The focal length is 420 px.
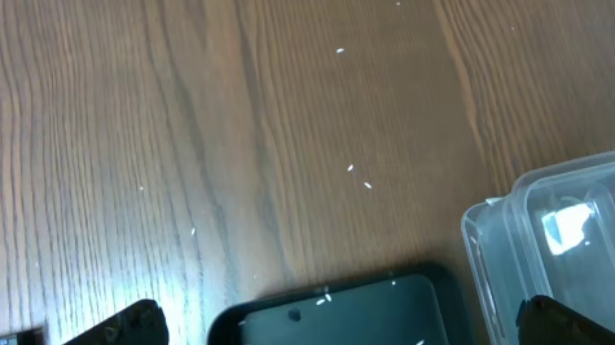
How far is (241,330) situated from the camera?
13.00 inches

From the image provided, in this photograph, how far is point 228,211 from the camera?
352mm

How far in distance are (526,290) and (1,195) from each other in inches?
15.80

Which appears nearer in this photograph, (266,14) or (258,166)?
(258,166)

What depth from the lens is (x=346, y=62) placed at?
382 millimetres

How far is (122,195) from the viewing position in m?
0.355

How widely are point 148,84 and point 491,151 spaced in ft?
1.010

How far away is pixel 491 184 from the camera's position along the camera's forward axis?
14.01 inches

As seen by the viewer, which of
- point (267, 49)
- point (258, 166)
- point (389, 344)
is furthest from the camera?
point (267, 49)

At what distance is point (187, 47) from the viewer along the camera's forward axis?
0.385 m

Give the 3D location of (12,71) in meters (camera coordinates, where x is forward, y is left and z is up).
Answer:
(0.380, 0.254, 0.087)

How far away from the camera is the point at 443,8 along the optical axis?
0.394 meters

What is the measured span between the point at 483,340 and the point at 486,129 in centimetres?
18.0

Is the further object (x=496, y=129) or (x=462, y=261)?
(x=496, y=129)

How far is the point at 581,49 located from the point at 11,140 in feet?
1.706

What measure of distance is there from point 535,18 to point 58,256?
473 mm

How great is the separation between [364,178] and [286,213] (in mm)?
72

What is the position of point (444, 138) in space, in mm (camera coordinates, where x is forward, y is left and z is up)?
(365, -122, 30)

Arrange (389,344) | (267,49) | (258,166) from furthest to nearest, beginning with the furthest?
(267,49)
(258,166)
(389,344)

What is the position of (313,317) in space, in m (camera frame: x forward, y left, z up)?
(0.332, -0.006, -0.114)

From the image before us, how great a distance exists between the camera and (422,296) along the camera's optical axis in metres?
0.335

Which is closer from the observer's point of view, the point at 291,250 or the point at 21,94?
the point at 291,250

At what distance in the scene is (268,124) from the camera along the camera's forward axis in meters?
0.369
